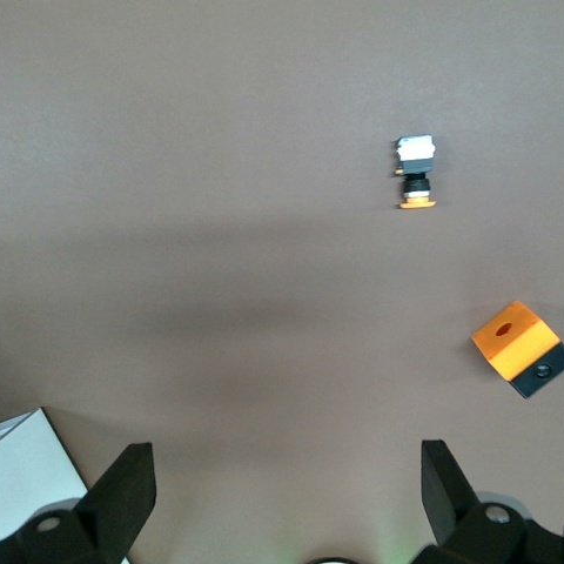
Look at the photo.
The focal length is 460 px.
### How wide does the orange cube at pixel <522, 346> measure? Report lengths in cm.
7.2 centimetres.

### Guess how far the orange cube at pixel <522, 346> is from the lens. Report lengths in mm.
486 millimetres.

